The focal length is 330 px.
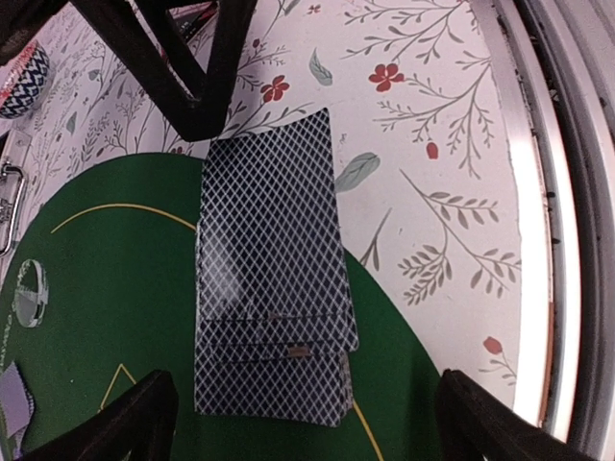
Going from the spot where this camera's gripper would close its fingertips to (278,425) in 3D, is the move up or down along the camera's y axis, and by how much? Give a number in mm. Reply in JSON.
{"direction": "down", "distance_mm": 37}

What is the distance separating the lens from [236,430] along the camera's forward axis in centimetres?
13.3

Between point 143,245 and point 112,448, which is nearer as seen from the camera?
point 112,448

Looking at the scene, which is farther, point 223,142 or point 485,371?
point 223,142

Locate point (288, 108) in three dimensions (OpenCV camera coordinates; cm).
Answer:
(-0.9, -6.4, 16.9)

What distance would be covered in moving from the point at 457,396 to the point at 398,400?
4.3cm

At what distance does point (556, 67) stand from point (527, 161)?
74 mm

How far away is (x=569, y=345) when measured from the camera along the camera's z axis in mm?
108

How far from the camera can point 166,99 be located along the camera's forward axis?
0.101 metres

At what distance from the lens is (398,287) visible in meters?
0.128

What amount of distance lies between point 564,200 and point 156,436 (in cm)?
19.3

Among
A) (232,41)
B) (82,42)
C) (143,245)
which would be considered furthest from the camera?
(82,42)

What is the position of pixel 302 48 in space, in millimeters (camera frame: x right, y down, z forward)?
(-2, -107, 178)

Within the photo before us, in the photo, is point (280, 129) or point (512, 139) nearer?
point (512, 139)

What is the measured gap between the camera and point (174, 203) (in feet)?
0.583

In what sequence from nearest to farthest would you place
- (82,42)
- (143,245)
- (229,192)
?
(229,192) < (143,245) < (82,42)

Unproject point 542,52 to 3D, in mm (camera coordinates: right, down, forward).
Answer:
(147, -108, 146)

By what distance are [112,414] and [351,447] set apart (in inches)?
3.81

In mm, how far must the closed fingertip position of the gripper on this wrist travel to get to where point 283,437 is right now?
54

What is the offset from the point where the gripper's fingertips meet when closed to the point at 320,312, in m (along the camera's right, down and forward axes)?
(0.006, -0.017, 0.037)

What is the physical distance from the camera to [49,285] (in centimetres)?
21.0

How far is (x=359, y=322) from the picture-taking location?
0.422ft

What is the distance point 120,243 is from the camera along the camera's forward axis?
187mm

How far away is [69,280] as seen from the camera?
0.200 m

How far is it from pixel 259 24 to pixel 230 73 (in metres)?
0.131

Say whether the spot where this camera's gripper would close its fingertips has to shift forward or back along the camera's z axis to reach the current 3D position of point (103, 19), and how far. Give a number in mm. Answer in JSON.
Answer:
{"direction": "back", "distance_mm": 22}
